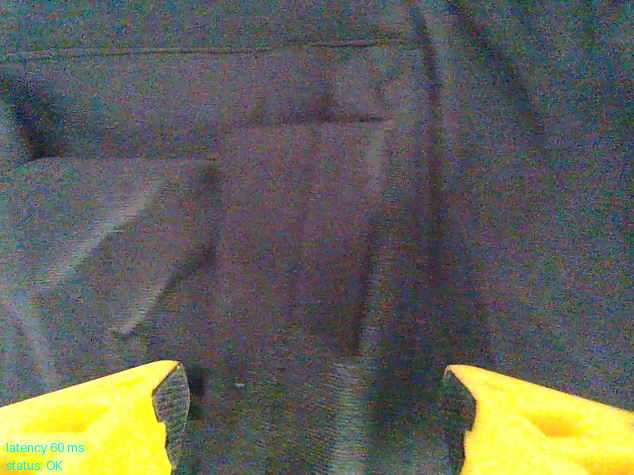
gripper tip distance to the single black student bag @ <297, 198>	4.8 centimeters.
